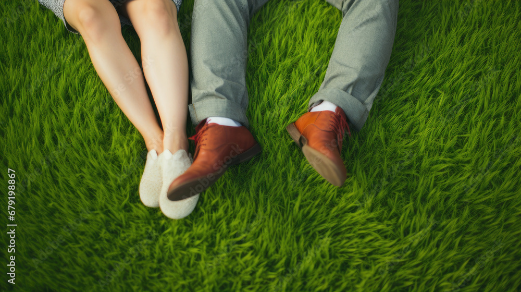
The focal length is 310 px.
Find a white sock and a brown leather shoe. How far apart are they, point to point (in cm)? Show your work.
White sock: pixel (223, 121), depth ≈ 86.9 cm
Brown leather shoe: pixel (213, 157), depth ≈ 81.5 cm
Gap across the image ≈ 10.0 cm
Depth gap = 86.9 − 81.5 = 5.4 cm
Total distance = √(gap across the image² + depth gap²) = √(10.0² + 5.4²) = 11.4 cm
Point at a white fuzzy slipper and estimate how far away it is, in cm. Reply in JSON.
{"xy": [169, 177], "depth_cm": 84.7}
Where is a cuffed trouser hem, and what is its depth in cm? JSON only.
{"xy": [344, 104], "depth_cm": 87.4}
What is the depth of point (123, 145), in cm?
95.9
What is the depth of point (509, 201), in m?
0.943
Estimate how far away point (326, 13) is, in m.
1.142
